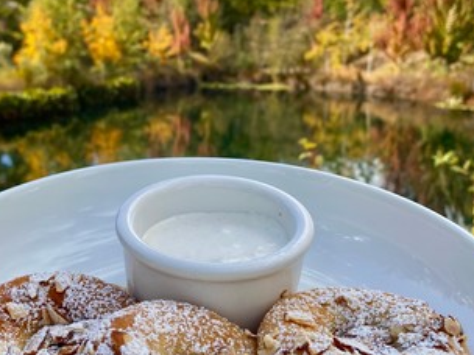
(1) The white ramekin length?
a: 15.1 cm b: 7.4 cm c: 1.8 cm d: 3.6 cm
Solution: b
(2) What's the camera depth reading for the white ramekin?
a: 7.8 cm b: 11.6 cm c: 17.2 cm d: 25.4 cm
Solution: d
